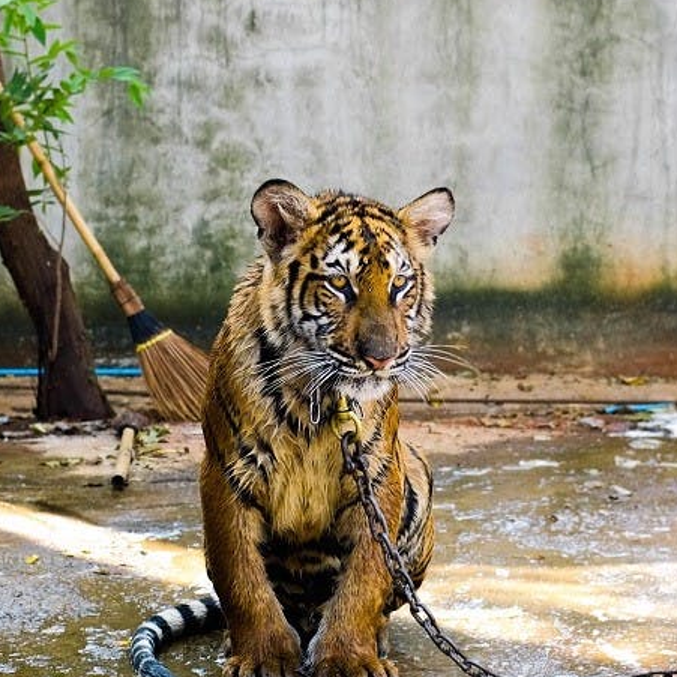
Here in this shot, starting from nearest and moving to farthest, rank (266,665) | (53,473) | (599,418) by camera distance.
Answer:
(266,665) < (53,473) < (599,418)

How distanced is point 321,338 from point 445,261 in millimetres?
5368

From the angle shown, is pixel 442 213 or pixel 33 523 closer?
pixel 442 213

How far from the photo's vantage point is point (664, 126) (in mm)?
9306

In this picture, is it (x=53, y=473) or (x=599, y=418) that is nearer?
(x=53, y=473)

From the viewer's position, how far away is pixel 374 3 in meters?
9.28

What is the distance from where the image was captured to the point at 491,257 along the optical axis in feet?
30.7

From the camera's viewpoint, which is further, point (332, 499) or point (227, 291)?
point (227, 291)

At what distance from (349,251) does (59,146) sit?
4.43 m

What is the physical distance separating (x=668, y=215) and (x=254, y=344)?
18.5ft

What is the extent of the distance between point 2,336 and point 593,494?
13.8ft

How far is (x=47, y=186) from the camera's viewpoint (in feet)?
27.2

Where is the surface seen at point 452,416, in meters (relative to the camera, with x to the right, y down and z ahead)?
(0.62, 0.43, 8.60)

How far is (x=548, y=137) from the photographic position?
933 centimetres

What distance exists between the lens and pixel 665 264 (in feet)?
30.6

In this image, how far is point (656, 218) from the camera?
9.34 metres

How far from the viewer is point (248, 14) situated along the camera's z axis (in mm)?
9275

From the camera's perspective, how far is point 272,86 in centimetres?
932

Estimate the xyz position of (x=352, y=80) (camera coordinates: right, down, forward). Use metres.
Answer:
(0.08, -1.53, 9.32)

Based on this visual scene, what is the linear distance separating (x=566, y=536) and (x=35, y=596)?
6.36 ft

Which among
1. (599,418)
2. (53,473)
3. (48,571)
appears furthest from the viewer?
(599,418)

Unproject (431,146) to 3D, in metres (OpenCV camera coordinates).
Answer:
(0.55, -1.14, 9.33)

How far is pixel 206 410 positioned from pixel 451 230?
199 inches
